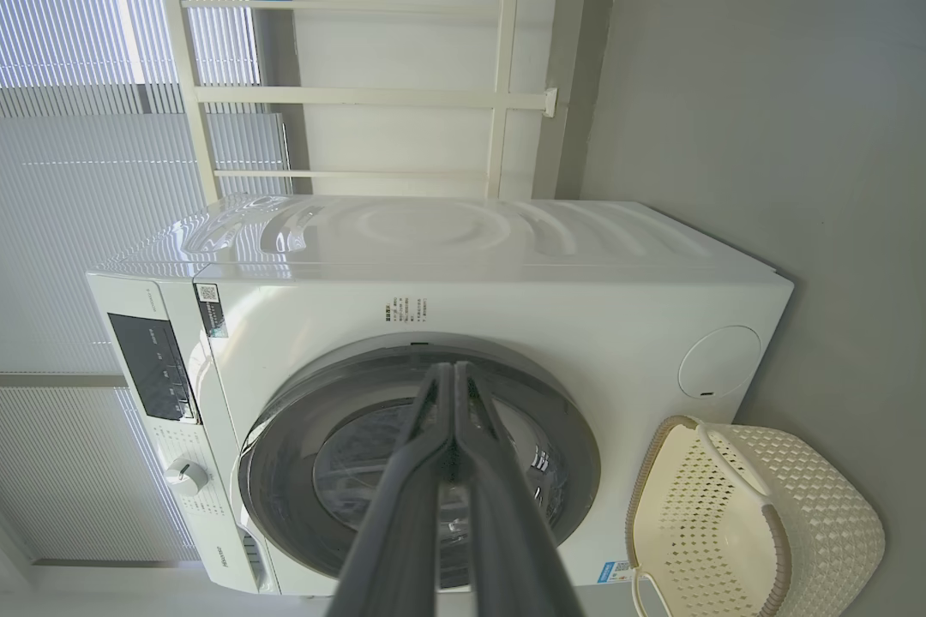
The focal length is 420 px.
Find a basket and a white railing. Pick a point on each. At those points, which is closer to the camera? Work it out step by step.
Basket: at (754, 530), depth ≈ 53.4 cm
White railing: at (496, 99), depth ≈ 97.8 cm
Compare the depths: 53.4 < 97.8
Answer: basket
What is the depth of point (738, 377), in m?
0.490
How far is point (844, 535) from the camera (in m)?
0.338
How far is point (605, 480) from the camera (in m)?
0.566
